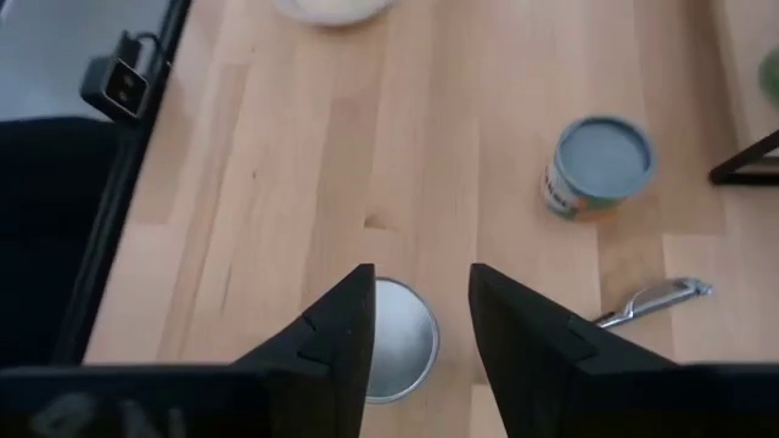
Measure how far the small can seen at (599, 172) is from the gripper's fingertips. 8.8 in
